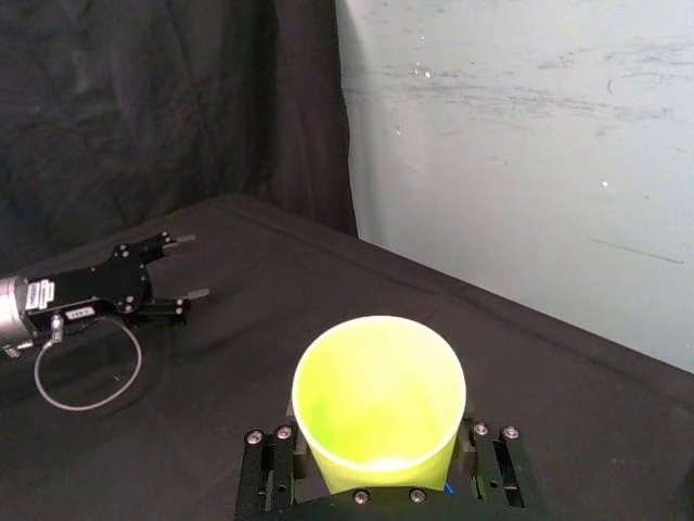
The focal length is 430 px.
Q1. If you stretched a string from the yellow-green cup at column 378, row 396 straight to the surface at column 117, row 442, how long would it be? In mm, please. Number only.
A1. 303

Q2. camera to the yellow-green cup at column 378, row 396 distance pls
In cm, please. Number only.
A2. 18.1

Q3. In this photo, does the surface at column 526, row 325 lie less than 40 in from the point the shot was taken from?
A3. yes

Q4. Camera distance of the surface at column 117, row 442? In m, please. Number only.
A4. 0.370

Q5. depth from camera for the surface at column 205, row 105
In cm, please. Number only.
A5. 77.5

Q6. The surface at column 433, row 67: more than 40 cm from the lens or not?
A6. yes

